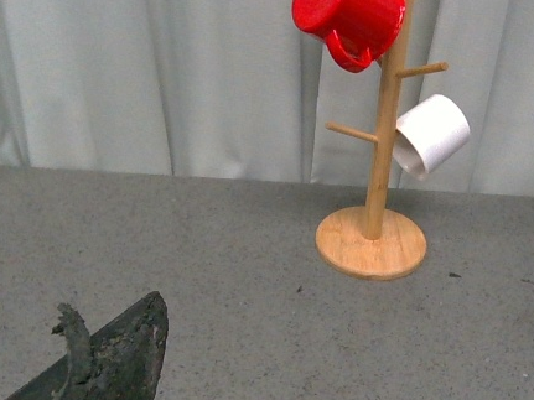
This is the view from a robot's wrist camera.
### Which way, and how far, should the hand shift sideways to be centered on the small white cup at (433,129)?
right by 10.1 cm

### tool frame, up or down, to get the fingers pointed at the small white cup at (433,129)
down

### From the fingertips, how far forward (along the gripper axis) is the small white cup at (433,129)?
39.8 cm

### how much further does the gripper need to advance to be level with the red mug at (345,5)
32.9 cm

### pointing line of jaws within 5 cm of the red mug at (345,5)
yes

